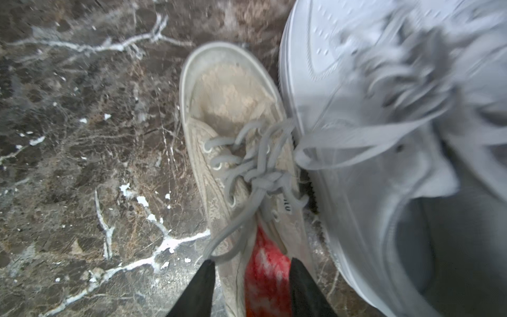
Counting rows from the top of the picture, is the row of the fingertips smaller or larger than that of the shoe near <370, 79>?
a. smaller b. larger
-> b
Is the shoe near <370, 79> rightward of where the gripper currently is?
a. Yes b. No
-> a
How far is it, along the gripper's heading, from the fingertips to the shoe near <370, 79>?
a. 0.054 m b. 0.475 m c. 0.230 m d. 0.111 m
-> a
